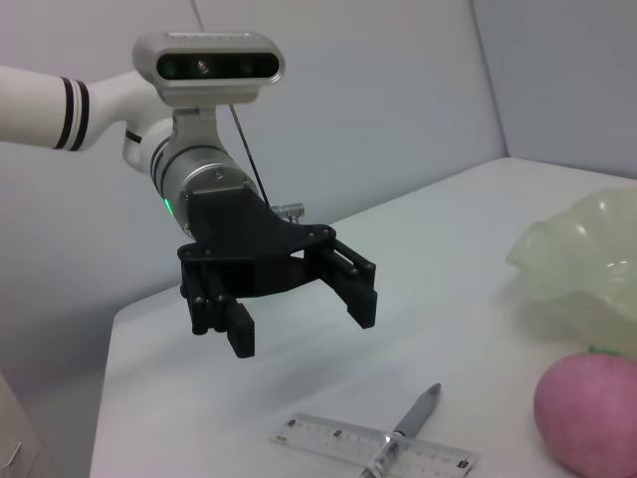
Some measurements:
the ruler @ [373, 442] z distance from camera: 39cm
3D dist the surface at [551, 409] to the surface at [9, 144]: 68cm
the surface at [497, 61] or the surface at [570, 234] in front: the surface at [570, 234]
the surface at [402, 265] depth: 64cm
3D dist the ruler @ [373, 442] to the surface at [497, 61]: 61cm
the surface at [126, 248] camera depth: 79cm
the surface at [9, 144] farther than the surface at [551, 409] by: 42cm
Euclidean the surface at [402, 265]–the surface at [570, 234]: 19cm
